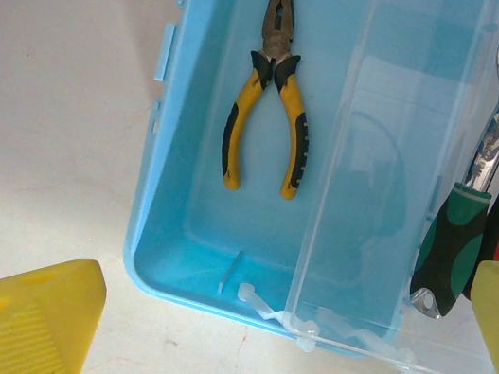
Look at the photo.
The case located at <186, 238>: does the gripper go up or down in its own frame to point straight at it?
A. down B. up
A.
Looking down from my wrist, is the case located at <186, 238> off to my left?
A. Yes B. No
A.
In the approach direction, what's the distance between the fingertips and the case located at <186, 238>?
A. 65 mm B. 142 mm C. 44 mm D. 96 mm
B.
